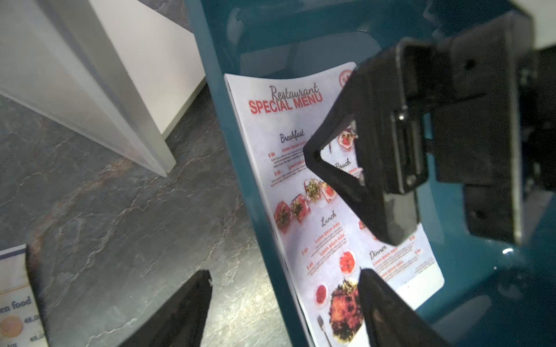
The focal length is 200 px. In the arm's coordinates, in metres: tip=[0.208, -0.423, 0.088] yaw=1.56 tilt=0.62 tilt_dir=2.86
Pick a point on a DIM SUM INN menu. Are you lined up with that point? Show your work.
DIM SUM INN menu: at (329, 246)
Going straight down, the gripper lands at: (264, 245)
Offset right in the image ≈ 0.046 m
Offset up in the image ≈ 0.003 m
Image right, in the arm's axes = (cos(yaw), sin(yaw)) = (cos(1.56), sin(1.56)) = (0.011, 1.000)
Image up, in the arm's axes = (-sin(yaw), cos(yaw)) = (-1.000, 0.011)
Move = offset right × image right + offset up × image up = 0.046 × (0.011, 1.000) + 0.003 × (-1.000, 0.011) = (-0.002, 0.046) m
New position = tip + move = (0.208, -0.423) + (-0.002, 0.046) = (0.206, -0.377) m
Distance to move = √((-0.002)² + 0.046²) = 0.046 m
Lined up (within 0.02 m)? 0.046 ≥ 0.02, so no
